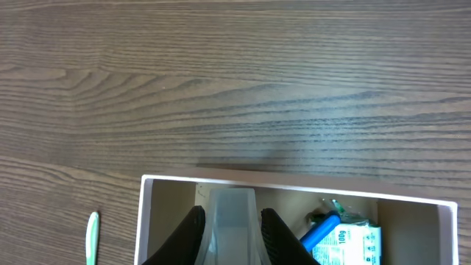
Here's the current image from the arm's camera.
Q1. State the lateral offset of the pale green stick at (93, 237) with respect to the gripper tips.
A1. left by 16.5 cm

Q2. Give the vertical distance between the gripper's pointing direction and the pale green stick at (93, 237) in the hand-mounted camera view.
A2. down by 15.6 cm

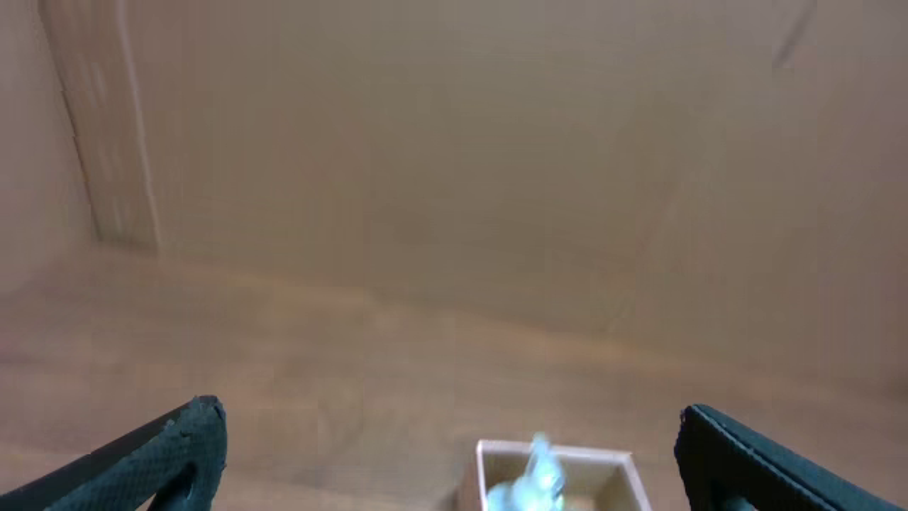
Q3. State the lateral offset of the bottle at (532, 480) with respect to the gripper tips.
A3. right by 7.3 cm

Q4. Give the vertical distance between the gripper's pointing direction and the bottle at (532, 480) in the hand-mounted camera view.
A4. down by 31.2 cm

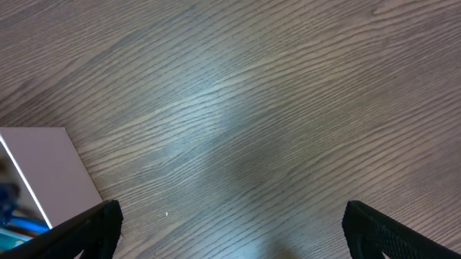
Q5. State the lateral offset of the container at (50, 169) with respect to the gripper tips.
A5. left by 21.1 cm

